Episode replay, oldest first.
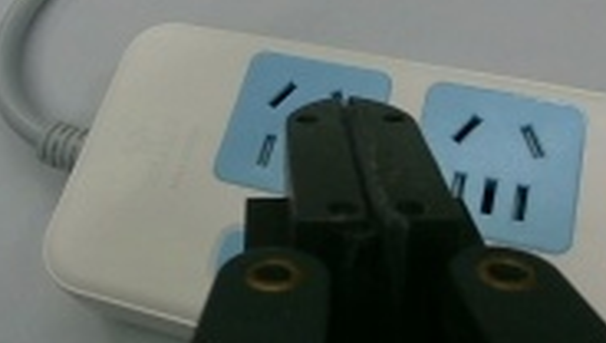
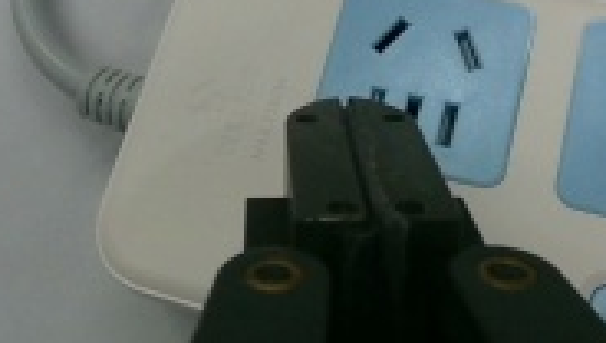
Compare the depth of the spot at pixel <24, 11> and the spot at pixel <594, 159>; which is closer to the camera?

the spot at pixel <594, 159>

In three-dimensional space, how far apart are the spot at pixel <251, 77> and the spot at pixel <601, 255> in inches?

2.6 inches

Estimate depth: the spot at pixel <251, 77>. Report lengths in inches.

5.1 inches

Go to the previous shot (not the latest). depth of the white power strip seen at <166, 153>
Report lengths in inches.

6.4 inches

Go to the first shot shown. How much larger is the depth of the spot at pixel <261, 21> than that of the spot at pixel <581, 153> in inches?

2.4 inches

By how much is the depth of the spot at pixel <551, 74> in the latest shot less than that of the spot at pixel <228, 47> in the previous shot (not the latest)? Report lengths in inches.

2.0 inches

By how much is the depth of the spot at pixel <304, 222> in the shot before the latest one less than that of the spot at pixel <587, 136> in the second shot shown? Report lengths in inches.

1.4 inches

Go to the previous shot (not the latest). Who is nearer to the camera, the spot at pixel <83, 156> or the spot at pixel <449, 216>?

the spot at pixel <449, 216>

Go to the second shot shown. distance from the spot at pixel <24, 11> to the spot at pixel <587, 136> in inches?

4.9 inches

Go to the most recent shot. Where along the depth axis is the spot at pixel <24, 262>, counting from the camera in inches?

6.2 inches

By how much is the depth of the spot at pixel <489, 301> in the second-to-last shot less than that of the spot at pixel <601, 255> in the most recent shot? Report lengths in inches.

1.7 inches

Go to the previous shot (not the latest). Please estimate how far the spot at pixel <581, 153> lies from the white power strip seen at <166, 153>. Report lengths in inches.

3.5 inches

